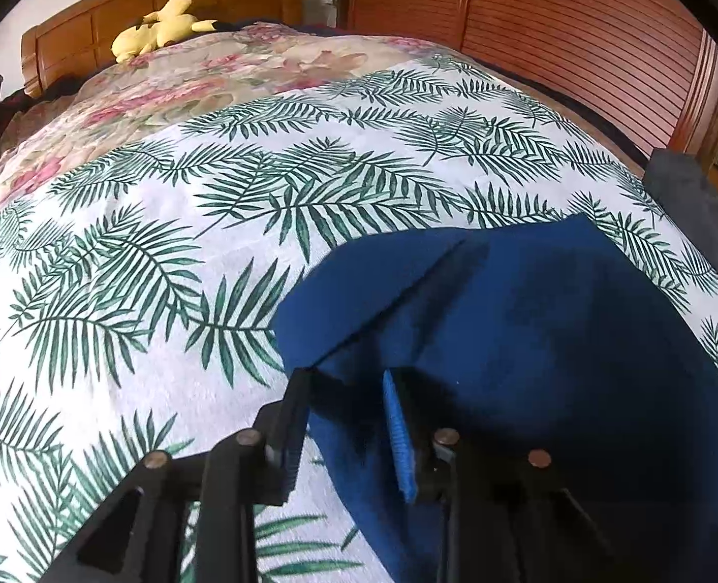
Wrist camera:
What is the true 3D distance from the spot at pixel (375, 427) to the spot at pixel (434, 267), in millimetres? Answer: They're about 68 millimetres apart.
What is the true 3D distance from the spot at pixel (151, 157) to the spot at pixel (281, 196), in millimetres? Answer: They're about 193 millimetres apart.
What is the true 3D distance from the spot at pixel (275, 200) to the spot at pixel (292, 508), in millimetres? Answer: They're about 193 millimetres apart.
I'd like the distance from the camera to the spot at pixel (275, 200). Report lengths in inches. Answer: 8.4 inches from the camera.
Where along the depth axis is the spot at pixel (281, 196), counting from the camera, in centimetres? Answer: The depth is 21.8 centimetres.
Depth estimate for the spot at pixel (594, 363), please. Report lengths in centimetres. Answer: The spot at pixel (594, 363) sits about 10.1 centimetres away.
